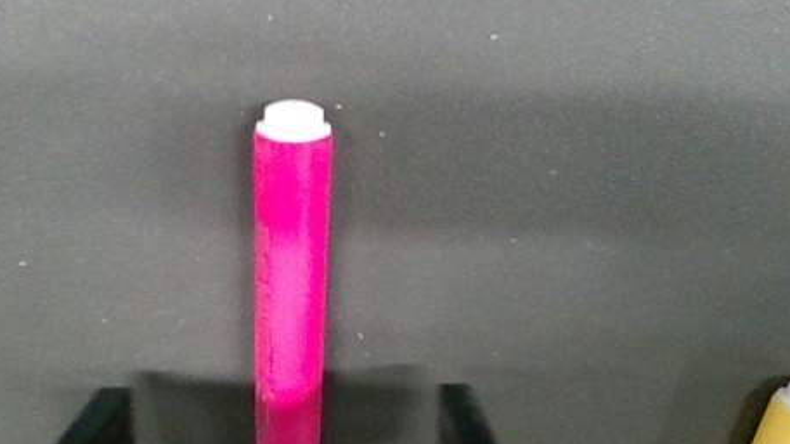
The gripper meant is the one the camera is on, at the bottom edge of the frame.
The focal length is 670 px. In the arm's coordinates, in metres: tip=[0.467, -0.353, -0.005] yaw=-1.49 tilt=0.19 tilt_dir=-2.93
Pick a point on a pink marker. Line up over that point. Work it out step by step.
Pink marker: at (290, 318)
Where the gripper would land: (287, 441)
Gap right in the picture ≈ 0.002 m
Gap up in the picture ≈ 0.039 m
Picture right, in the arm's axes = (cos(yaw), sin(yaw)) = (cos(-1.49), sin(-1.49)) = (0.081, -0.997)
Picture up, in the arm's axes = (-sin(yaw), cos(yaw)) = (0.997, 0.081)
Move = gap right × picture right + gap up × picture up = 0.002 × (0.081, -0.997) + 0.039 × (0.997, 0.081) = (0.039, 0.001) m
Goal = tip + move = (0.467, -0.353) + (0.039, 0.001) = (0.506, -0.352) m
Distance to move = √(0.039² + 0.001²) = 0.039 m
Lined up before the move (within 0.02 m)? 0.039 ≥ 0.02, so no
